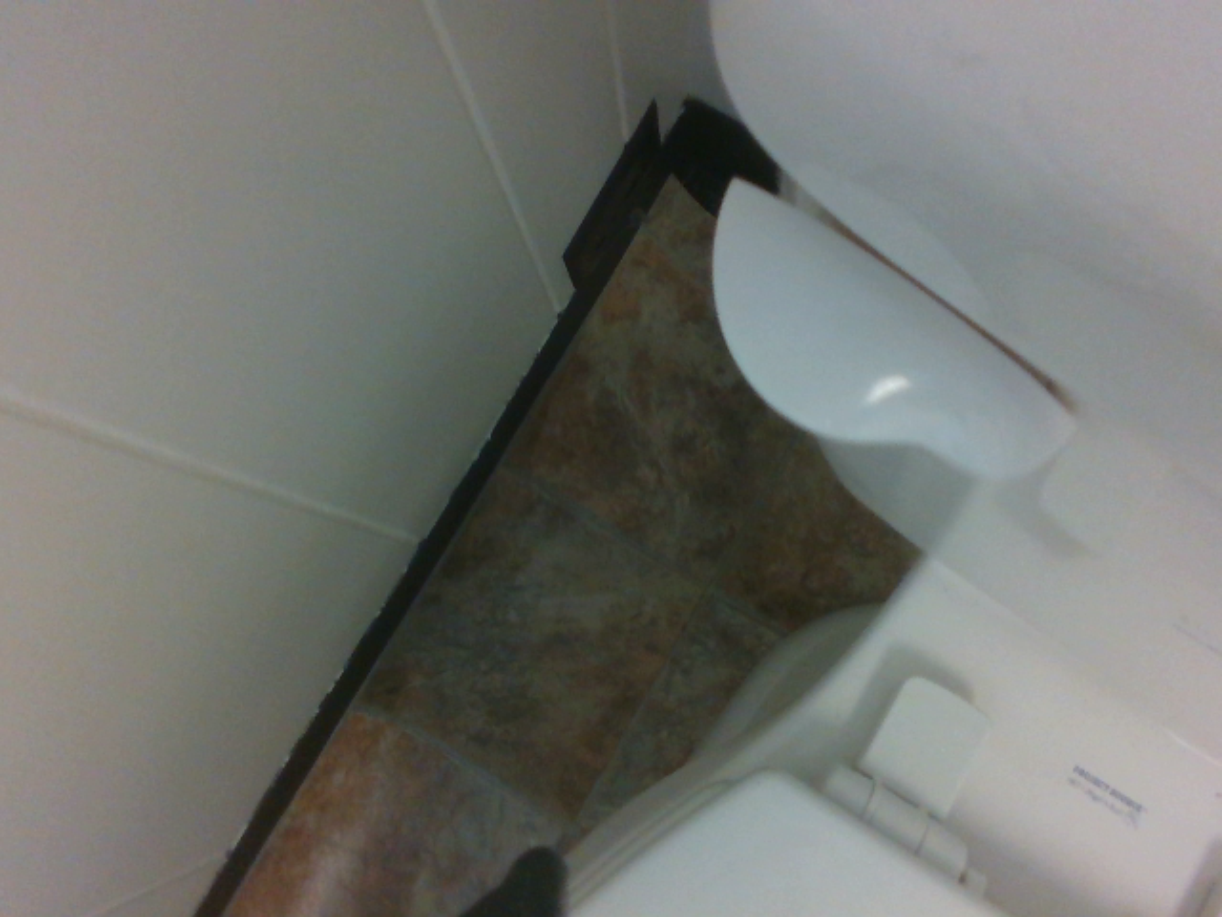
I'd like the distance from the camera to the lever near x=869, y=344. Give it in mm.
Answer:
195
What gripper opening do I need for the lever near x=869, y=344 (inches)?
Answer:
1.2
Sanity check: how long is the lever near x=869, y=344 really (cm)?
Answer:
6.6
